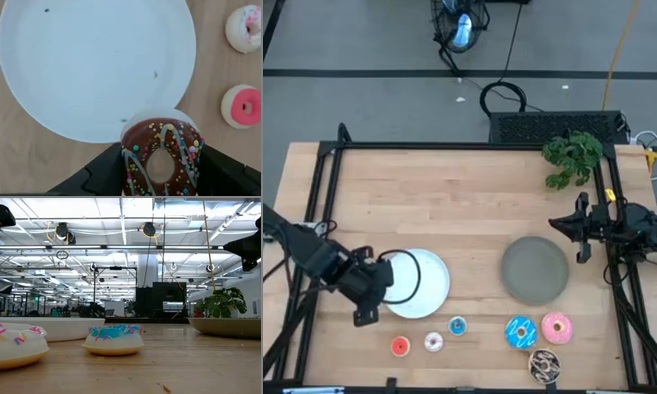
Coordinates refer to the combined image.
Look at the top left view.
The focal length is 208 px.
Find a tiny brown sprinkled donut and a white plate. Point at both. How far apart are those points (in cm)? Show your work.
Tiny brown sprinkled donut: pixel (161, 166), depth ~ 9.0 cm
White plate: pixel (95, 63), depth ~ 21.9 cm
Difference in the image plane ~ 9.1 cm
Depth difference = 21.9 - 9.0 = 12.9 cm
Distance = sqrt(difference in the image plane**2 + depth difference**2) = sqrt(9.1**2 + 12.9**2) = 15.8 cm
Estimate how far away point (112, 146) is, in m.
0.098
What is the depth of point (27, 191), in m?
0.224
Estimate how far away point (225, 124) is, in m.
0.246
